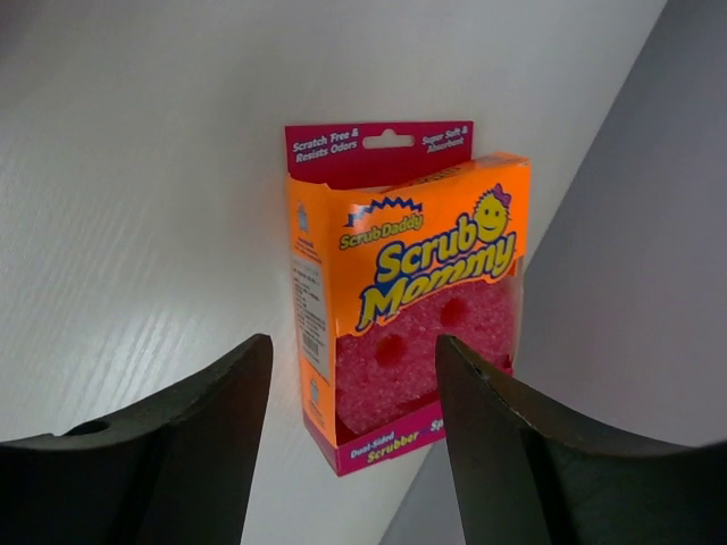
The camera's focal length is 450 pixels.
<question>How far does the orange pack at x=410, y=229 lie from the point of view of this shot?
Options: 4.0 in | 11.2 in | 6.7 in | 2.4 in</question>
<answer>6.7 in</answer>
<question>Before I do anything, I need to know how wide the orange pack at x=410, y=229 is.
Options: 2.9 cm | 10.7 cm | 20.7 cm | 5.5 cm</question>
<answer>10.7 cm</answer>
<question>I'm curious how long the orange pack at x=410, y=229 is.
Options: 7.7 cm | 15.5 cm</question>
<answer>15.5 cm</answer>
